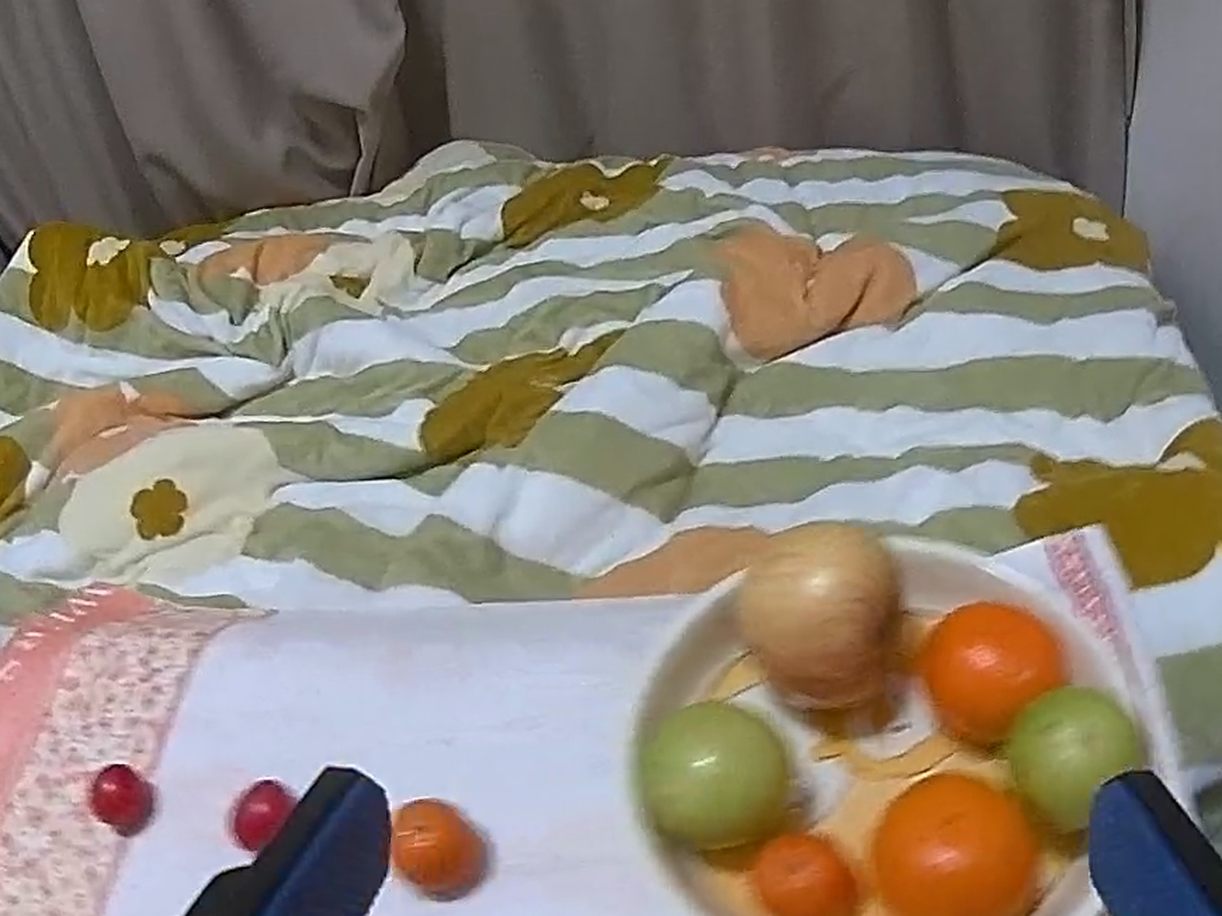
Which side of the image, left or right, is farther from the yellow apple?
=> left
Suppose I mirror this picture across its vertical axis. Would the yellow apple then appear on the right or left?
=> left
